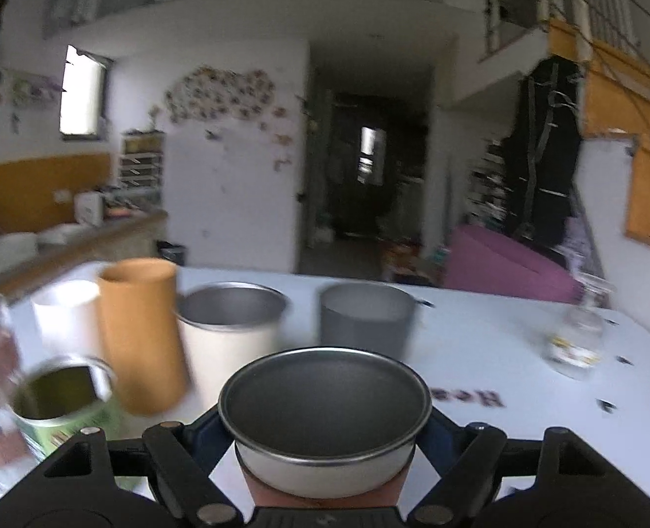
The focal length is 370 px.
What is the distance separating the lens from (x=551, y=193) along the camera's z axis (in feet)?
3.157

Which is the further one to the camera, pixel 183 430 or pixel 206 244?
pixel 206 244

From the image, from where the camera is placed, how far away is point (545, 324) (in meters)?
0.533

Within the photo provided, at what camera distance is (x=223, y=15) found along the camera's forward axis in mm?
1934

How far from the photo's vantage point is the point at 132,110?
2654mm

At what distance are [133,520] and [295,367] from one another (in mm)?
105

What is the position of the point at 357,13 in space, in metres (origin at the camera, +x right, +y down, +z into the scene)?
(0.197, -1.572, 1.891)

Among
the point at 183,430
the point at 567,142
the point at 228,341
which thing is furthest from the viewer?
the point at 567,142

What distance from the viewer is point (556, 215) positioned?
0.957m

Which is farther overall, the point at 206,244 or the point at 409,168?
the point at 409,168

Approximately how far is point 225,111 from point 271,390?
9.597 ft

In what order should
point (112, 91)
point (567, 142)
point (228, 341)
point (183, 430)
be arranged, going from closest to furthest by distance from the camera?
point (183, 430)
point (228, 341)
point (567, 142)
point (112, 91)

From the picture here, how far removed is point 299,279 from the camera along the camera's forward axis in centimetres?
65.5

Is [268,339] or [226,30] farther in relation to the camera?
[226,30]

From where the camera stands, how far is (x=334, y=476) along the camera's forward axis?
9.6 cm

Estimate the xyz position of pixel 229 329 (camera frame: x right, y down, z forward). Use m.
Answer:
(-0.060, 0.040, 0.223)

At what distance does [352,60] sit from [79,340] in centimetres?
333.7

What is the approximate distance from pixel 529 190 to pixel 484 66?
3.036 ft

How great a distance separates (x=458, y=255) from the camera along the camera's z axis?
4.677ft

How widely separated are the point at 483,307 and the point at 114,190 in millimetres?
2874

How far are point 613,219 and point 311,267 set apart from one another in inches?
106.56

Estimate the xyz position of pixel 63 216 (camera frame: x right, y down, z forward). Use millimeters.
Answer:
(-1898, -424, 2189)

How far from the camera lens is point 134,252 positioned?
93.02 inches
